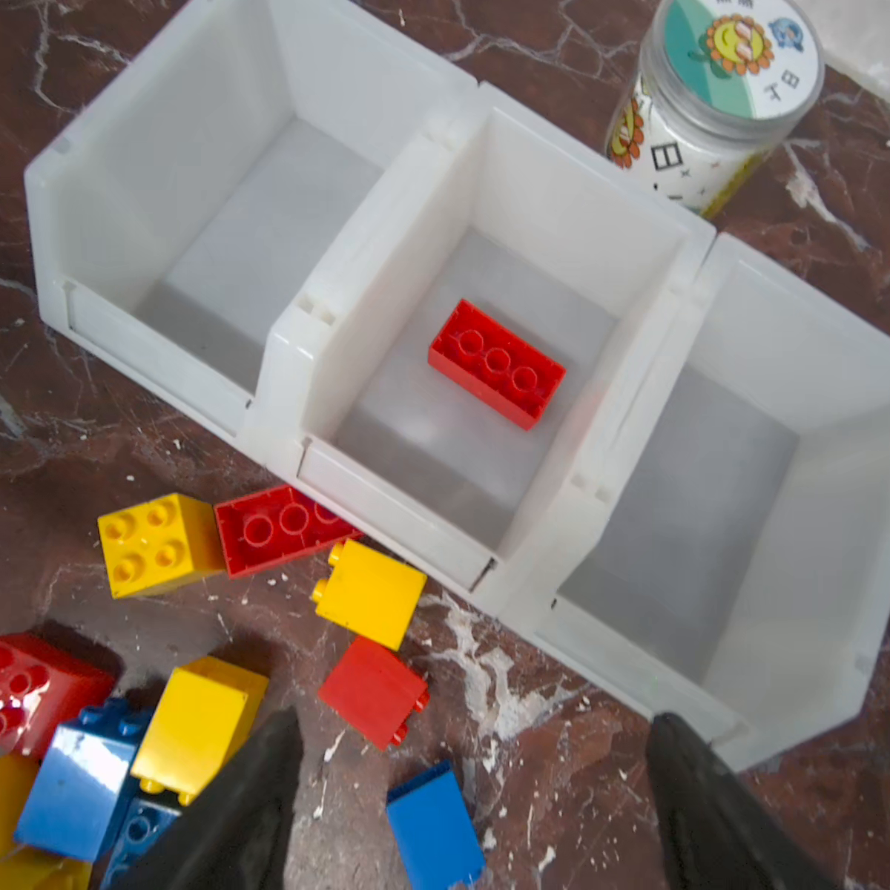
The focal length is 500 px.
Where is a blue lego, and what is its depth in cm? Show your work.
Pixel: (438, 845)
Endpoints: (398, 844), (469, 818)
Span in pixels = sqrt((469 - 398)^2 + (844 - 818)^2) = 76 px
True span: about 3.2 cm
Distance from the camera = focal length * true span / span in pixels = 500 * 3.2 / 76 = 21.1 cm
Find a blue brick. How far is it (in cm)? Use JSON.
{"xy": [142, 823], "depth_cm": 20.0}
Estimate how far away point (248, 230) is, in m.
0.277
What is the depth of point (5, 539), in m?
0.234
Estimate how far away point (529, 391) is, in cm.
25.0
